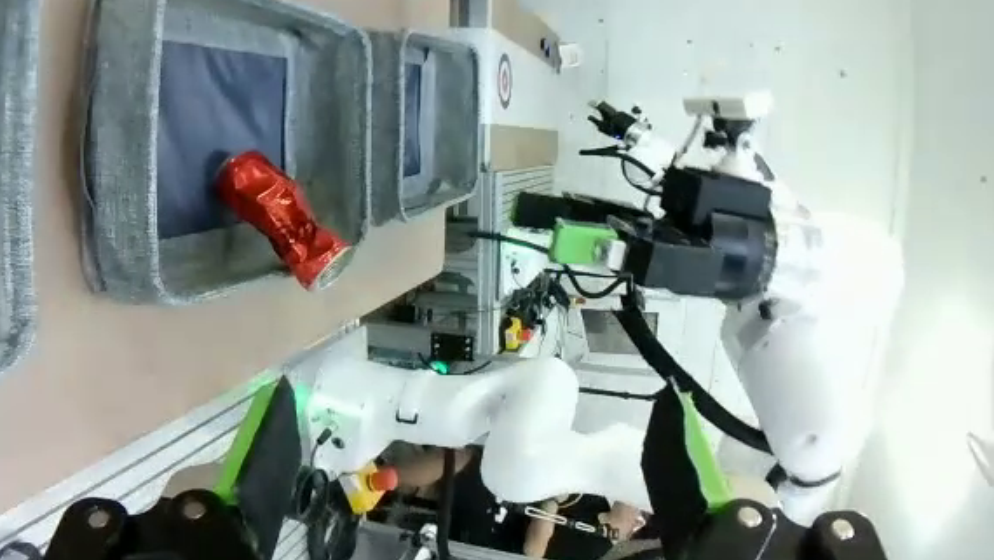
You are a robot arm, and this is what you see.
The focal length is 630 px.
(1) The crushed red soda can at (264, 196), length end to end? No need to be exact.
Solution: ~0.13 metres
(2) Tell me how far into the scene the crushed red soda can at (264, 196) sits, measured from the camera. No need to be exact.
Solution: ~0.49 metres
